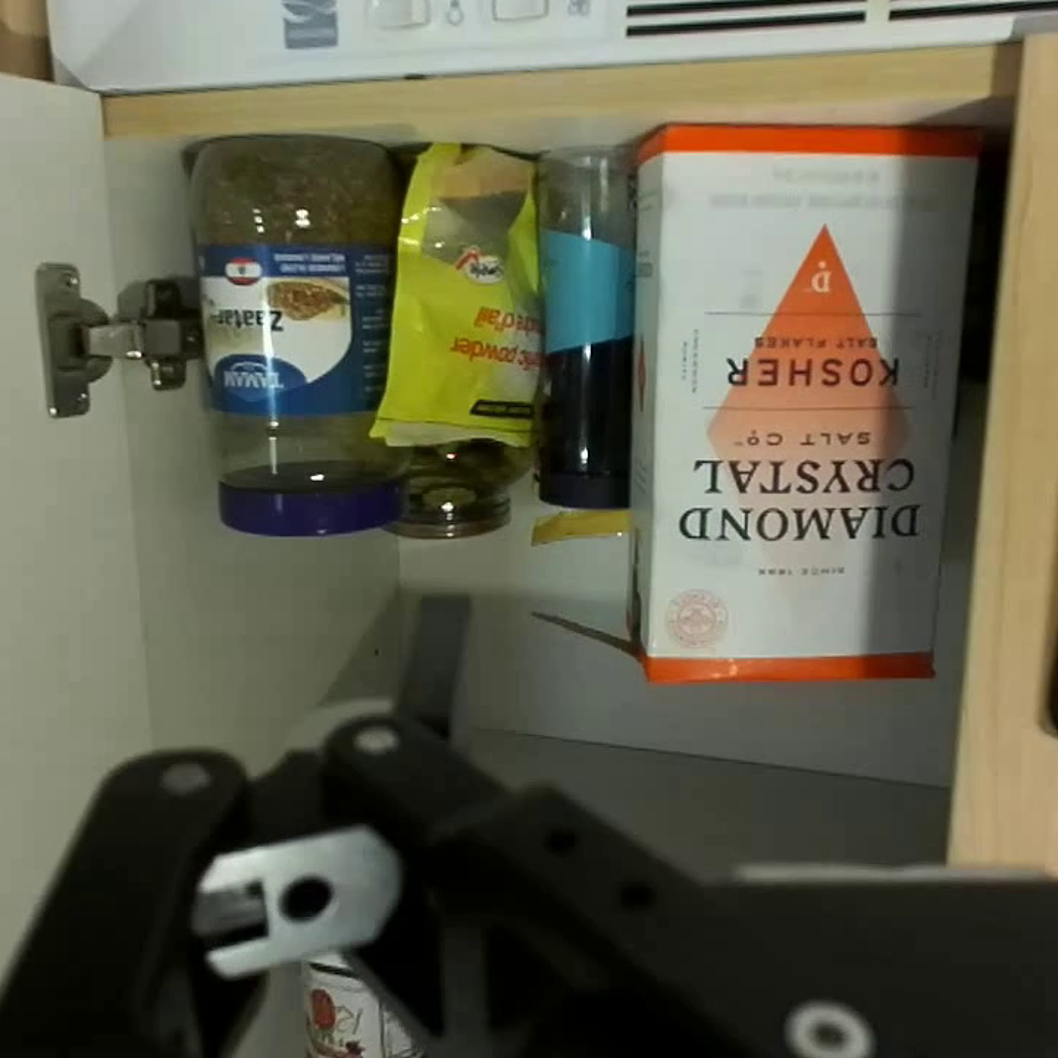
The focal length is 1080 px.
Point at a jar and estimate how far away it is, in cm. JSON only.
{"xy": [291, 193], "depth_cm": 46.7}
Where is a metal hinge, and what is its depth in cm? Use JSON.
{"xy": [155, 335], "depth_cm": 48.7}
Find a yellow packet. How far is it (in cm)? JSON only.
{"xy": [468, 296], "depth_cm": 50.7}
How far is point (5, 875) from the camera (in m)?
0.481
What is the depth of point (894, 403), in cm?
44.3
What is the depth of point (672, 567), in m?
0.456
